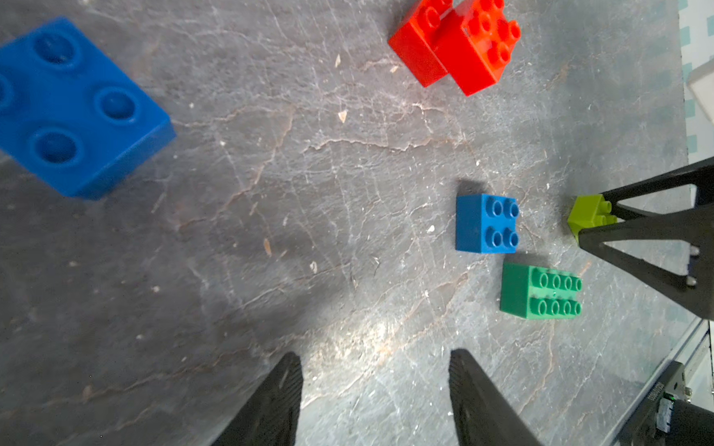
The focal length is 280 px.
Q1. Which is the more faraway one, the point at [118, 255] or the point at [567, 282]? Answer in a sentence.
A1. Between the point at [118, 255] and the point at [567, 282], the object deeper in the scene is the point at [567, 282].

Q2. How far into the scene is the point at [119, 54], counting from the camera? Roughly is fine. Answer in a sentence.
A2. In camera coordinates, the point at [119, 54] has a depth of 93 mm.

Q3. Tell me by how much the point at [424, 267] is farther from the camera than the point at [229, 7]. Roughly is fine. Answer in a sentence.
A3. Along the depth axis, the point at [424, 267] lies beyond the point at [229, 7] by 46 mm.

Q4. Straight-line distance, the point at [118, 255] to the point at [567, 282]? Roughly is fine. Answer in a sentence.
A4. The distance from the point at [118, 255] to the point at [567, 282] is 248 mm.

